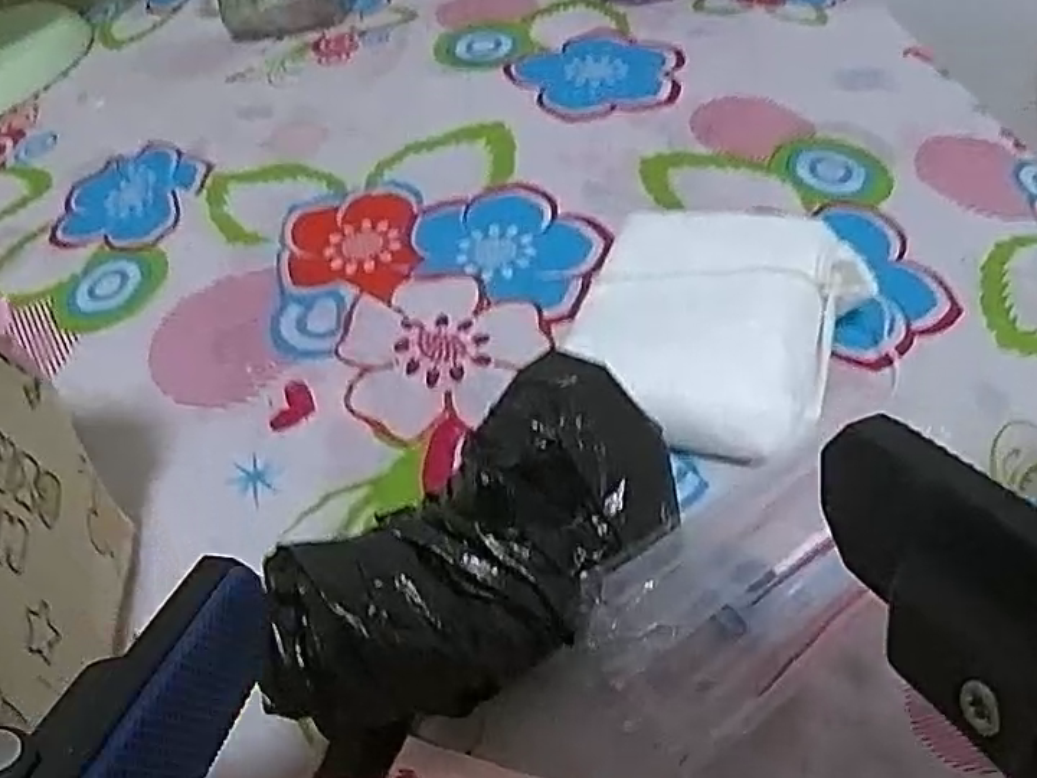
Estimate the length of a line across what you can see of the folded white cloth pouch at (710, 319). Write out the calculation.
Real span ≈ 7.3 cm
Opposite edges: (596, 272), (829, 368)
Apparent span = √((829 − 596)² + (368 − 272)²) = 252 px
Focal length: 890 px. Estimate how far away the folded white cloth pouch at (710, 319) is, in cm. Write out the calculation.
Depth = focal length × real span ÷ apparent span = 890 × 7.3 ÷ 252 = 25.8 cm
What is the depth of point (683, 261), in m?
0.260
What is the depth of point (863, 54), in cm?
42.8
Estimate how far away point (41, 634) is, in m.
0.146
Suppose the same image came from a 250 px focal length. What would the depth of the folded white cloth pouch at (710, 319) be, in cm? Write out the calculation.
Depth = focal length × real span ÷ apparent span = 250 × 7.3 ÷ 252 = 7.2 cm
